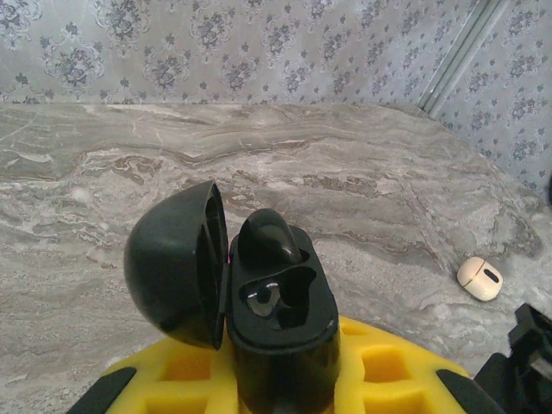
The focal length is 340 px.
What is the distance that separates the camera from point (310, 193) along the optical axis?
0.433 m

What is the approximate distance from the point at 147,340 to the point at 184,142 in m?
0.262

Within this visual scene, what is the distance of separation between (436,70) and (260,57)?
0.500 metres

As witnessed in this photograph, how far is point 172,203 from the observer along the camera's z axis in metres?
0.068

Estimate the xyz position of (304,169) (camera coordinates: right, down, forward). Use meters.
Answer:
(0.033, -0.053, 0.469)

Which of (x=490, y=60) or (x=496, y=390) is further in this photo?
(x=490, y=60)

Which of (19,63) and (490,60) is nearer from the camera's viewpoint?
(19,63)

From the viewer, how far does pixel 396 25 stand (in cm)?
64.9

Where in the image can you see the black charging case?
(285,345)

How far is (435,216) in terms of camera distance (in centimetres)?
47.9

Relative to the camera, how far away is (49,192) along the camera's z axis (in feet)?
1.032

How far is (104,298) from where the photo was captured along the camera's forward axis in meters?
0.258

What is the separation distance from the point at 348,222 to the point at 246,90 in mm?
308

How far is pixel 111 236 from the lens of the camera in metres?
0.300

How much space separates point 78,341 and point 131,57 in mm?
372

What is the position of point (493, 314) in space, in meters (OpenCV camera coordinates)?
(0.237, 0.118, 0.371)

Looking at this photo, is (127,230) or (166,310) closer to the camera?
(166,310)

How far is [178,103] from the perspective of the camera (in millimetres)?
497
